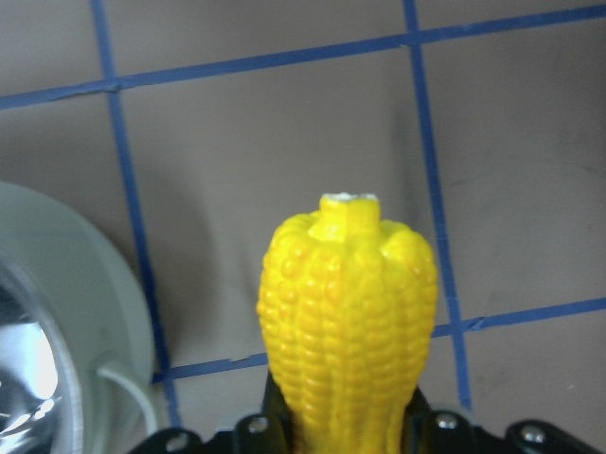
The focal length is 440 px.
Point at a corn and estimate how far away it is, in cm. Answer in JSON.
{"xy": [347, 292], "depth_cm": 11.0}
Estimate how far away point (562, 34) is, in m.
0.348
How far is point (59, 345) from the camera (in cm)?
22.5
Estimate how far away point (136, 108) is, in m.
0.344
